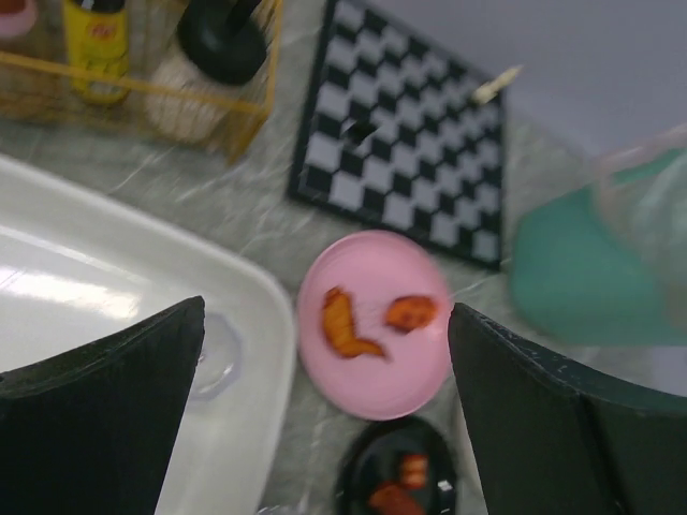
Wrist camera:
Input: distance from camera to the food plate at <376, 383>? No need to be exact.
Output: 454mm
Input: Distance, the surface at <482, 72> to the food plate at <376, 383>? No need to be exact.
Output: 500mm
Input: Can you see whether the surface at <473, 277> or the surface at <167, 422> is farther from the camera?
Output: the surface at <473, 277>
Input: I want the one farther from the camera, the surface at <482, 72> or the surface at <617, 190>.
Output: the surface at <482, 72>
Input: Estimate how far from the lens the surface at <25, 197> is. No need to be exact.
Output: 303mm
